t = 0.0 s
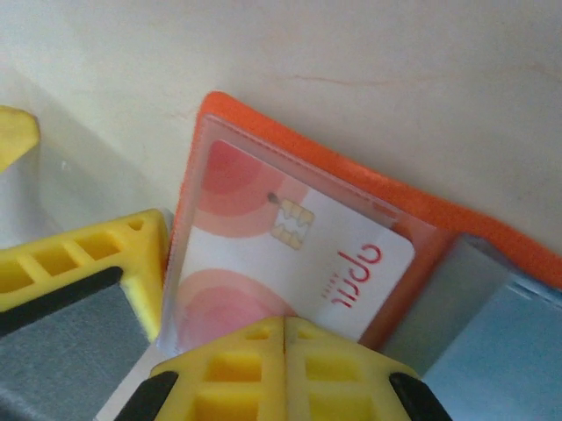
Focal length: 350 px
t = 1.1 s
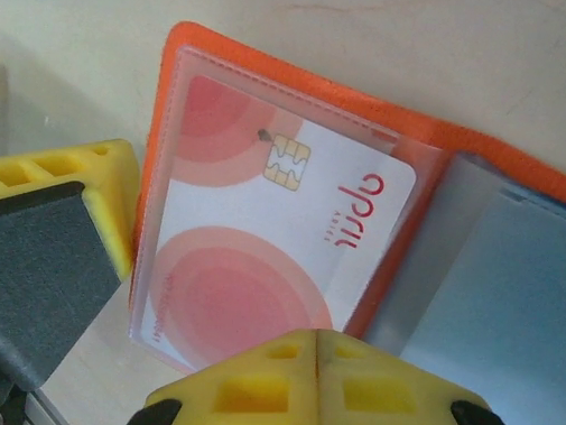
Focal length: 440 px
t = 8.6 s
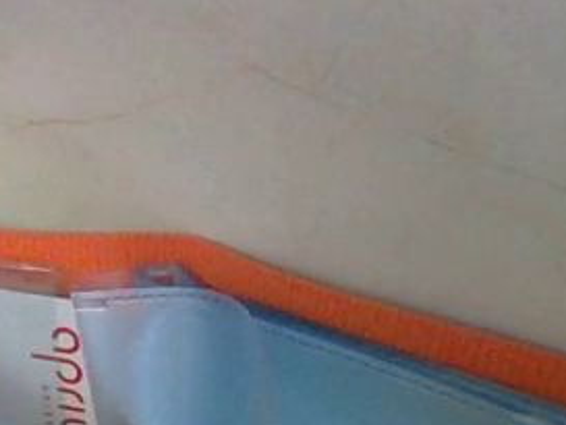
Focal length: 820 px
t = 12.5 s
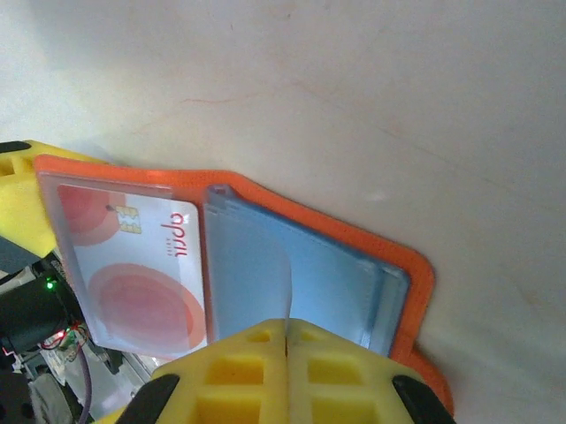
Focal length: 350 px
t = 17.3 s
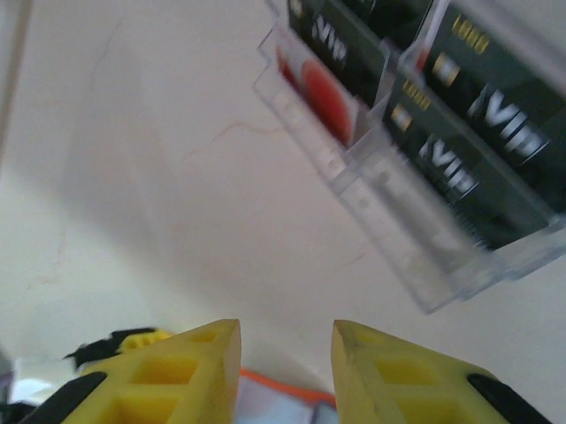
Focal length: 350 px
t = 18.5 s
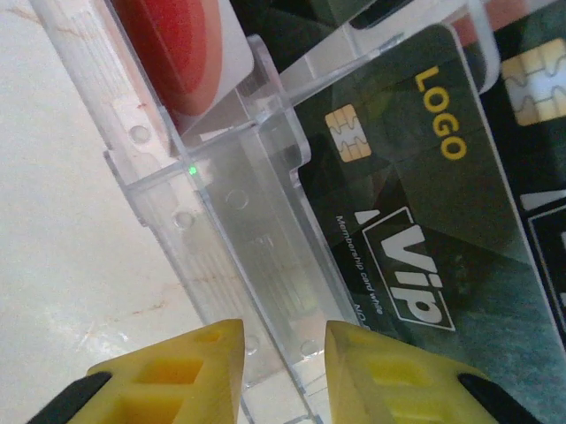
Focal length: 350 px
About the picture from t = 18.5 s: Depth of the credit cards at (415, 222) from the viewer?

That's 68 mm.

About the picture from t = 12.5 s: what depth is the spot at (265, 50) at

Around 92 mm.

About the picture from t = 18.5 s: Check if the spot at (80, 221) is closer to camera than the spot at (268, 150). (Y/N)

N

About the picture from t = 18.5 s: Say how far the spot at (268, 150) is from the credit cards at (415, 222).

Around 41 mm.

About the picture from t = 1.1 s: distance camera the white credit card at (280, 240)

Looks like 101 mm.

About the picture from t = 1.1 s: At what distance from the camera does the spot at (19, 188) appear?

Depth: 104 mm.

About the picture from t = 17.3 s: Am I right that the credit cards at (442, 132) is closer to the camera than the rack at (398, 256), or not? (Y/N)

Y

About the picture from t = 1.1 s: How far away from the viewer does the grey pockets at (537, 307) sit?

I'd say 86 mm.

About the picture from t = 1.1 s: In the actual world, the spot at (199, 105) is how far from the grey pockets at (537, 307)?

My estimate is 81 mm.

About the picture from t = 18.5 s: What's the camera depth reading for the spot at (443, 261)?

I'd say 67 mm.

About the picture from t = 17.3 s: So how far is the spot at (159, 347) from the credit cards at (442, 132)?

Roughly 136 mm in a straight line.

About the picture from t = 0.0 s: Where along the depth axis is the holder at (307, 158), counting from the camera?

Roughly 82 mm from the viewpoint.

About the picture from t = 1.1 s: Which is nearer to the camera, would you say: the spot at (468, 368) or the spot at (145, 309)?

The closer one is the spot at (468, 368).

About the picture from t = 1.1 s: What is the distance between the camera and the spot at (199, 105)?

I'd say 93 mm.

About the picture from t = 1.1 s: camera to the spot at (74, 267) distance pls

Depth: 114 mm.

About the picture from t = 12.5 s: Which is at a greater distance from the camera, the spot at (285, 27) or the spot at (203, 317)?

The more distant is the spot at (203, 317).

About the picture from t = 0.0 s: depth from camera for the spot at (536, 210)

It's 67 mm away.

